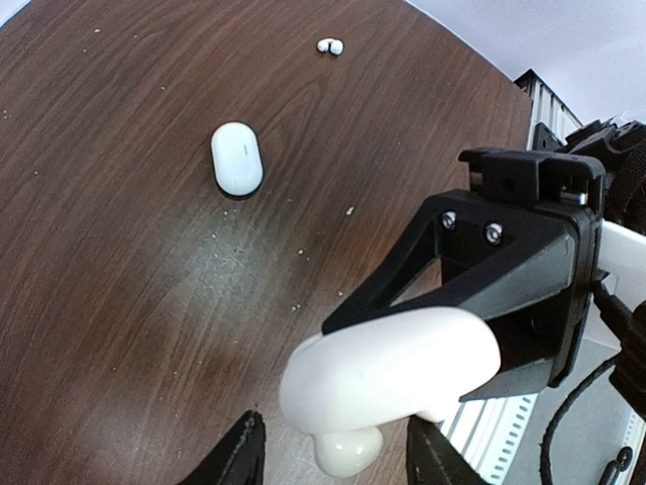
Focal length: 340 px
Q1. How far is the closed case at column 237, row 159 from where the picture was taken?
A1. I'd estimate 26.7 cm.

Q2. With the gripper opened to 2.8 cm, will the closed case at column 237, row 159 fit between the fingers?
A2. no

